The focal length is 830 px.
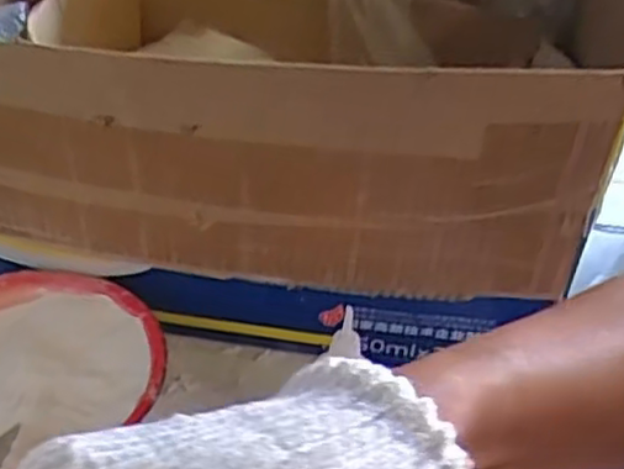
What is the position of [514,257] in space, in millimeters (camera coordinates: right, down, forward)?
(106, 14, 464)

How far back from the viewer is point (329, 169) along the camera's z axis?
17.35 inches

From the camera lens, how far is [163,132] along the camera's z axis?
1.447 feet

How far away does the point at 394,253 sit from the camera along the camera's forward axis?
1.538 feet

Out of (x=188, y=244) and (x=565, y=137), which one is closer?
(x=565, y=137)

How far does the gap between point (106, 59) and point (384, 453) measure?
0.30m

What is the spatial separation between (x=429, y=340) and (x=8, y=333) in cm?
25.8

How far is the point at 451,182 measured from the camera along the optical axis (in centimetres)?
44.1

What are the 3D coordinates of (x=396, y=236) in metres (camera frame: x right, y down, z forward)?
(0.044, 0.002, 0.463)

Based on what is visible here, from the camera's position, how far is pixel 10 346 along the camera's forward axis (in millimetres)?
487

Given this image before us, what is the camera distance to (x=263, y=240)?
478 mm

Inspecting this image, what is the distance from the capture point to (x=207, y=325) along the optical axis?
1.757ft

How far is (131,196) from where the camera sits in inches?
18.57

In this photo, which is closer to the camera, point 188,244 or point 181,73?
point 181,73

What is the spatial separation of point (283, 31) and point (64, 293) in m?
0.29

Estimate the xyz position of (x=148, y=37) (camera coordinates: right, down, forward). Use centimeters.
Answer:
(-13.6, -16.0, 69.9)

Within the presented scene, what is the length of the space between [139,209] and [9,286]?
4.50 inches

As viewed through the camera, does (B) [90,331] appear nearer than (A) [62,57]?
No

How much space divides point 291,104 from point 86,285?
191 millimetres

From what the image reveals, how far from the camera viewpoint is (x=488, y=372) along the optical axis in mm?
228

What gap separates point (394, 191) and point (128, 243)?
0.16 m
